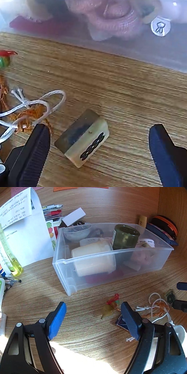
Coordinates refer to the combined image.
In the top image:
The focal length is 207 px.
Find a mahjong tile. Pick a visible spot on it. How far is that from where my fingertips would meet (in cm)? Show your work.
Where the fingertips would meet: pixel (99, 134), depth ~ 12.9 cm
Mahjong tile: pixel (83, 140), depth ~ 12.2 cm
Forward = object depth - fingertip depth = 12.2 - 12.9 = -0.7 cm
Right of the fingertips ~ -1.0 cm
Down from the fingertips ~ 0.2 cm
Total distance = sqrt(forward**2 + right**2 + down**2) = sqrt((-0.7)**2 + (-1.0)**2 + 0.2**2) = 1.2 cm
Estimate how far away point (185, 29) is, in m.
0.13
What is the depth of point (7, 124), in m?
0.13
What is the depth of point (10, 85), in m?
0.19
